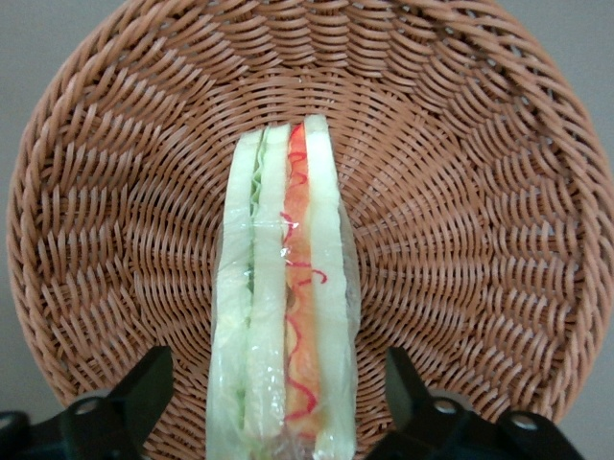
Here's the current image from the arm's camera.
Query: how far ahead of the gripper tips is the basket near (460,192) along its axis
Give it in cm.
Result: 5.4 cm more.
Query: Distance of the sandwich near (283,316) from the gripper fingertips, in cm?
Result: It measures 4.1 cm.
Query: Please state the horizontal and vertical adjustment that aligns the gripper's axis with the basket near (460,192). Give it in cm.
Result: The gripper should go 9.7 cm to the right and 6.8 cm up.
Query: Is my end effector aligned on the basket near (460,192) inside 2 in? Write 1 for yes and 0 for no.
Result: 0
